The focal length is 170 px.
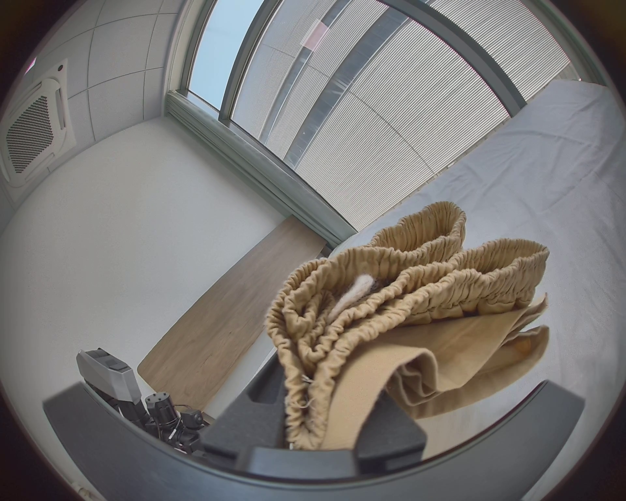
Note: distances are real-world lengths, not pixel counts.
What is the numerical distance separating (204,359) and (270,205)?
1245 millimetres

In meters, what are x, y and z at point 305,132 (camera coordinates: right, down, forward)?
(-0.052, -0.848, 1.065)

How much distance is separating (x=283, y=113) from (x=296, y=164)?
0.415 meters

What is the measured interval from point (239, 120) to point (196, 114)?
0.445m

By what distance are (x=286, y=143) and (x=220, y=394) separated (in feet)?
5.564

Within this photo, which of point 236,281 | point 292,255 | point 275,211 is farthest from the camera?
point 275,211

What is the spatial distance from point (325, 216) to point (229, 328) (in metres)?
0.990

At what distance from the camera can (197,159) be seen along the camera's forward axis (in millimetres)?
1250

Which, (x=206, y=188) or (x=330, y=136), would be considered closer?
(x=330, y=136)

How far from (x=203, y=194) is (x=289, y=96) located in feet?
3.209

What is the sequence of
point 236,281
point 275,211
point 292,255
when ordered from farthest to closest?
point 275,211 > point 292,255 > point 236,281

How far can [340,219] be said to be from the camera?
1267 millimetres

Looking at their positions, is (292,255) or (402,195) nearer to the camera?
(402,195)

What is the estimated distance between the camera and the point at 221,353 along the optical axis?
0.735 metres

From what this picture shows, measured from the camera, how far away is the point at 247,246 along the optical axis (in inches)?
46.29

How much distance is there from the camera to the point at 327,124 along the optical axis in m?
0.958

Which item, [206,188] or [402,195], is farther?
[206,188]

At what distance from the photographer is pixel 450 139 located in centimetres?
66.1

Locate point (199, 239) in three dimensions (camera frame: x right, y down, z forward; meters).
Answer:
(-0.765, -0.074, 1.009)

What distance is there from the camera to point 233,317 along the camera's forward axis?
0.857 metres

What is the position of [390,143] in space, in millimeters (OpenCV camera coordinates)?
(464, -638, 851)

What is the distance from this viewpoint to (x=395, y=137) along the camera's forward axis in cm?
81.8

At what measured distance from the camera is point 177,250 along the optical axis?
0.906 m
